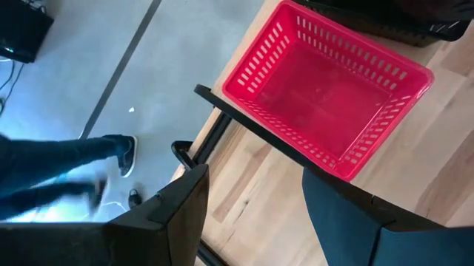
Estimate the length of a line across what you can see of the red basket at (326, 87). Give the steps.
Real size ~ 15.5 cm
Edges: (256, 37), (392, 130)
Size in pixels = sqrt((392 - 256)**2 + (130 - 37)**2) = 165 px
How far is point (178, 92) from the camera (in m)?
1.570
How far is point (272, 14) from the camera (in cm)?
24.4
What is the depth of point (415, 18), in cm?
21.6
